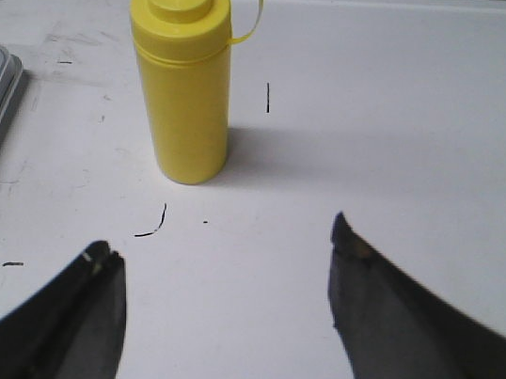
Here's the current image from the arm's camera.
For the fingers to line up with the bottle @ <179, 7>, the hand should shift 2.4 centimeters to the left.
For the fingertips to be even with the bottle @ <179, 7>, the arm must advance 17.0 centimeters.
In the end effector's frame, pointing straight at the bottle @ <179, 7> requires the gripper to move up.
